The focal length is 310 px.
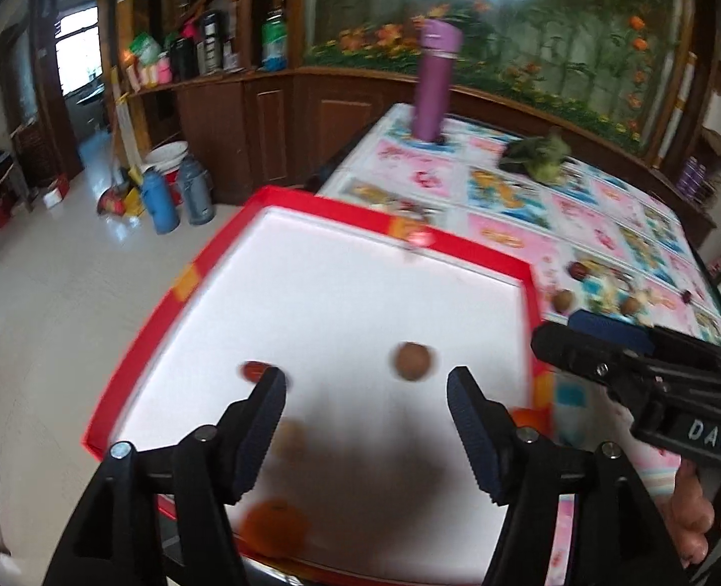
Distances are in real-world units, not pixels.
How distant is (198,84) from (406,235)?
4.768ft

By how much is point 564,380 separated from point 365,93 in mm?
1329

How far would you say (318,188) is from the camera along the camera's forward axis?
1.122 feet

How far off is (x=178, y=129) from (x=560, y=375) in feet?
7.46

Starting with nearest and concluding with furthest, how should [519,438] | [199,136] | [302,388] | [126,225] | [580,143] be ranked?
[519,438], [302,388], [580,143], [199,136], [126,225]

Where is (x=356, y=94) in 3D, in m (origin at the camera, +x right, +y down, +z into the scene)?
(-0.019, -0.865, 1.156)

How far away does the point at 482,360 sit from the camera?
20.9 centimetres

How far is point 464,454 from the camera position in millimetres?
162

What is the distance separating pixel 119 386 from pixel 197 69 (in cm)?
166.4

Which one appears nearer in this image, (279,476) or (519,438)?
(519,438)

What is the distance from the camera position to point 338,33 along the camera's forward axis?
40.00 inches

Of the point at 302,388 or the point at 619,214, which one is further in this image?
the point at 619,214

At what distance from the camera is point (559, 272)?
0.959ft

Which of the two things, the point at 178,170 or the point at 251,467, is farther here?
the point at 178,170

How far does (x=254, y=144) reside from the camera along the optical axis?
1309 mm

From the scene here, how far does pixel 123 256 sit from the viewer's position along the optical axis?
128.1cm

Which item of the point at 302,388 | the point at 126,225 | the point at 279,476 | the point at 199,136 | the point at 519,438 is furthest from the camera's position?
the point at 126,225

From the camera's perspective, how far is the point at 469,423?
0.290 feet

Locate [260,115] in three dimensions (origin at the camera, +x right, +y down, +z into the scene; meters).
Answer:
(-0.467, -0.823, 1.212)

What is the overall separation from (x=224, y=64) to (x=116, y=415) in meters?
1.68

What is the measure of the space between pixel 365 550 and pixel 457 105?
1.39 meters

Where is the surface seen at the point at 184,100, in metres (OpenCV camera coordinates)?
(-0.875, -0.952, 1.125)

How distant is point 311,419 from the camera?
0.552 ft
